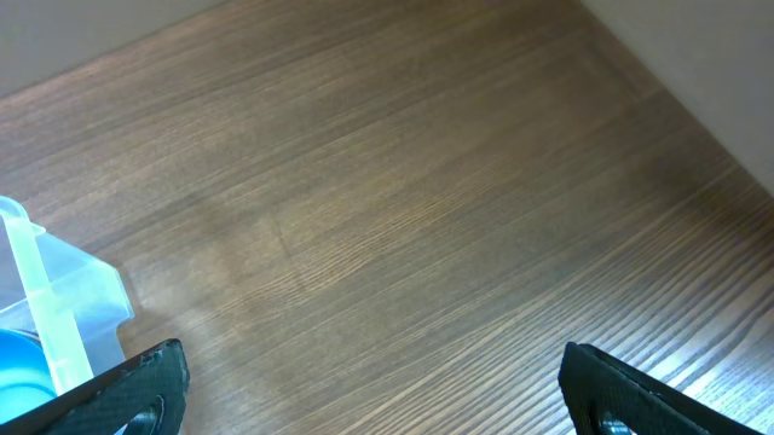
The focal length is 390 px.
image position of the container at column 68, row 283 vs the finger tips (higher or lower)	higher
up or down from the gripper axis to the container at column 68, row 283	down
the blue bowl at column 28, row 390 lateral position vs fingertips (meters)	0.278 to the left
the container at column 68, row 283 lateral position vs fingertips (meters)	0.243 to the left
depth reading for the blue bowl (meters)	0.304
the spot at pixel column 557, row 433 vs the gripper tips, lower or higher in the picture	lower
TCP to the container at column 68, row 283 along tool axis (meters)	0.176
